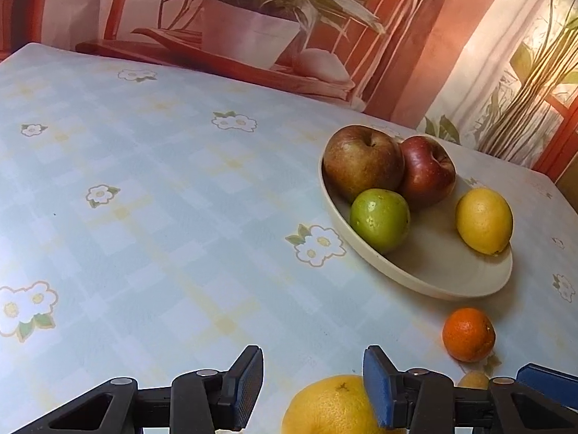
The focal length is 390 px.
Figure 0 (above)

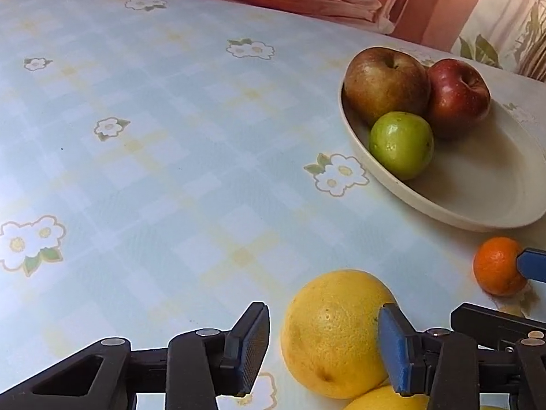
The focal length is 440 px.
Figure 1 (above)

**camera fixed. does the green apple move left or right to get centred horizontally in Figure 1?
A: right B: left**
B

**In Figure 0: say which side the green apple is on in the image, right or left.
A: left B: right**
B

